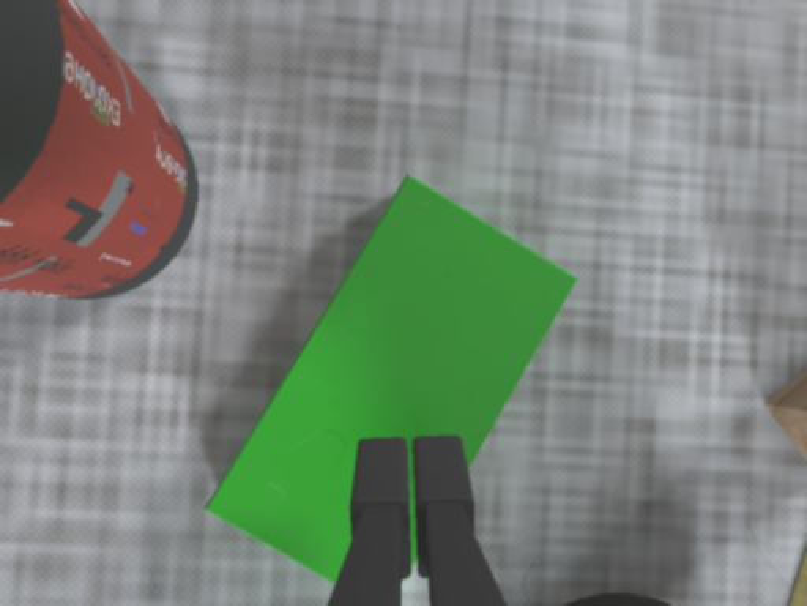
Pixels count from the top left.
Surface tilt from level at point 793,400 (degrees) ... 89 deg
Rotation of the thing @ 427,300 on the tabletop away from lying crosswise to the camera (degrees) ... 59 deg
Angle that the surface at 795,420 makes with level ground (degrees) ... 90 deg
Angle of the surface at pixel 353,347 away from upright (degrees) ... 90 deg
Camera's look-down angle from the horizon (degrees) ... 84 deg
